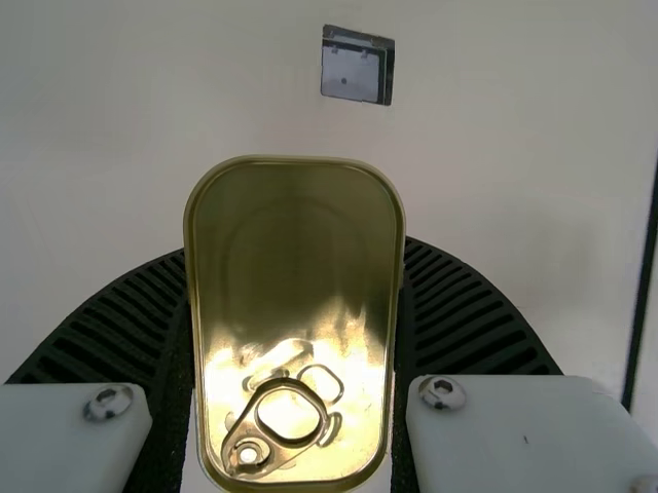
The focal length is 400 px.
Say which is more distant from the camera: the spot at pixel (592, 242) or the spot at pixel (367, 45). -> The spot at pixel (592, 242) is more distant.
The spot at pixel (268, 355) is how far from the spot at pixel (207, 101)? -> Around 210 mm.
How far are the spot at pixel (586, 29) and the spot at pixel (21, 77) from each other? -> Looks like 463 mm.
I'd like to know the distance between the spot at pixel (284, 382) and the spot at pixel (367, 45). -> roughly 272 mm
